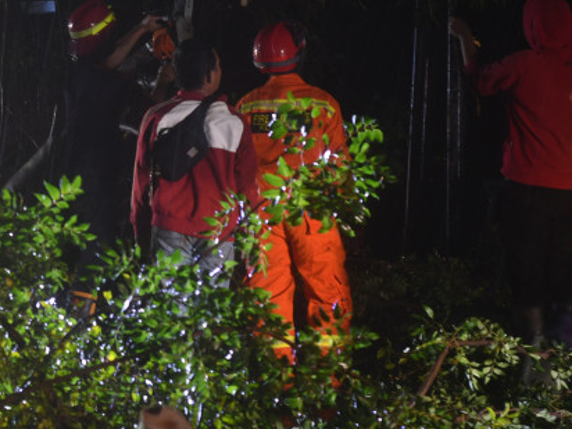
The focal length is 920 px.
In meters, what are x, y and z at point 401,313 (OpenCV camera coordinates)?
(0.84, 0.71, 6.90)

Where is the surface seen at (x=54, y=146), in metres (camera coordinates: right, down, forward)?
(-1.52, -0.45, 5.95)

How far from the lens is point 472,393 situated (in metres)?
3.25

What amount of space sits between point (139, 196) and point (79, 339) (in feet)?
7.64

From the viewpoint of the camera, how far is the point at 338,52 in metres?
7.60

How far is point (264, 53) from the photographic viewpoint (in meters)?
5.14

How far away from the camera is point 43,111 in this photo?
8.78m

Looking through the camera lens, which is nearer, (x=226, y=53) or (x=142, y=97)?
(x=142, y=97)

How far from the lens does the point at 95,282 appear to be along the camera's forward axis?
8.73 ft

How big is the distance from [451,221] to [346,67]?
6.15 ft

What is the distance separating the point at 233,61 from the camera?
7.26 metres

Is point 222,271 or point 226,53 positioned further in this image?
point 226,53

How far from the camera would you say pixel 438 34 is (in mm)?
7909

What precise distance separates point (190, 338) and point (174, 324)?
0.20 feet

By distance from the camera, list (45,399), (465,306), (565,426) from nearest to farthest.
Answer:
1. (45,399)
2. (565,426)
3. (465,306)

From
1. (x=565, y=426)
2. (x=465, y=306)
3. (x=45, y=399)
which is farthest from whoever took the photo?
(x=465, y=306)

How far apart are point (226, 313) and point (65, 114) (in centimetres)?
347

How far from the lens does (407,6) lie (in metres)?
7.50

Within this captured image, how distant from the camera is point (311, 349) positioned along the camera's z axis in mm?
2576

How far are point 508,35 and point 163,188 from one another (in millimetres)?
4440

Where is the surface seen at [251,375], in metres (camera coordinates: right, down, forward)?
(-0.10, 0.45, 2.63)

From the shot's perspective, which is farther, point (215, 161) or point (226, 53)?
point (226, 53)

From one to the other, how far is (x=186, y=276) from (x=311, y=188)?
1.56 feet
